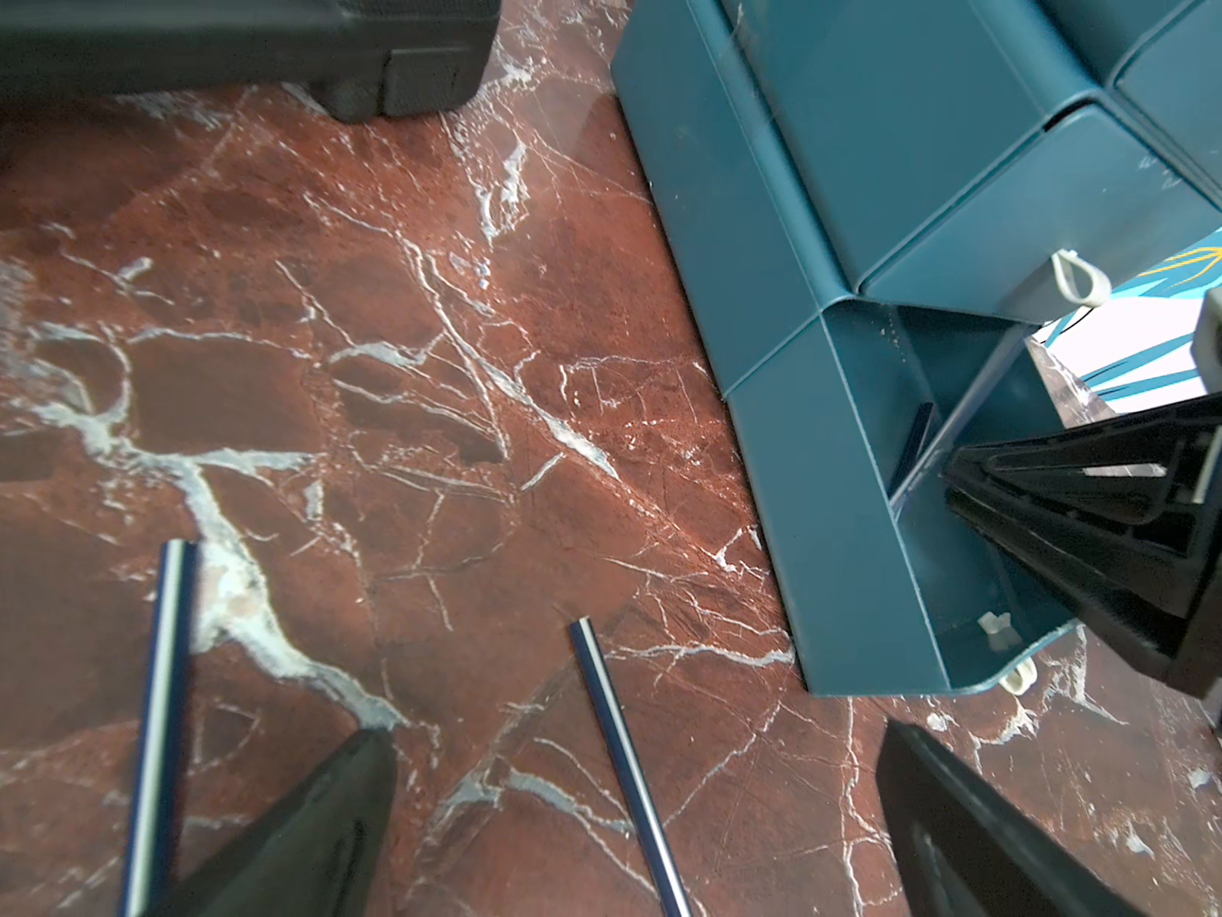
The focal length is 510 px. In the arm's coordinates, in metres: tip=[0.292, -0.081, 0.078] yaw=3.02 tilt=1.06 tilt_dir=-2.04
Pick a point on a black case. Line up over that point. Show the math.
Black case: pixel (385, 55)
Spot straight below the gripper: (511, 748)
Offset right in the image ≈ -0.081 m
Offset up in the image ≈ 0.201 m
Image right, in the arm's axes = (cos(yaw), sin(yaw)) = (cos(3.02), sin(3.02)) = (-0.993, 0.121)
Image up, in the arm's axes = (-sin(yaw), cos(yaw)) = (-0.121, -0.993)
Move = offset right × image right + offset up × image up = -0.081 × (-0.993, 0.121) + 0.201 × (-0.121, -0.993) = (0.056, -0.209) m
New position = tip + move = (0.292, -0.081) + (0.056, -0.209) = (0.348, -0.290) m
Distance to move = √(0.056² + (-0.209)²) = 0.216 m
Lined up to begin with (within 0.02 m)? 0.216 ≥ 0.02, so no
